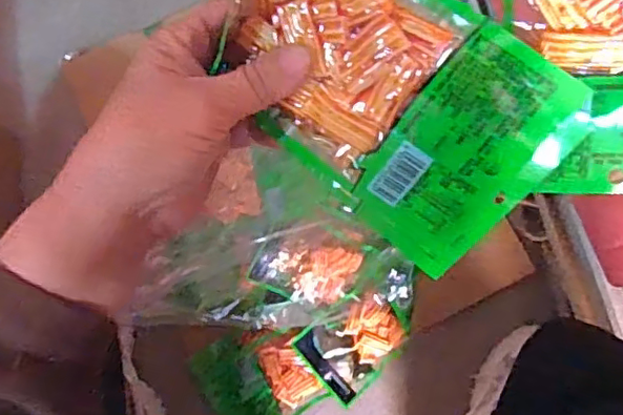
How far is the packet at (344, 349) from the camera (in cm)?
68.2
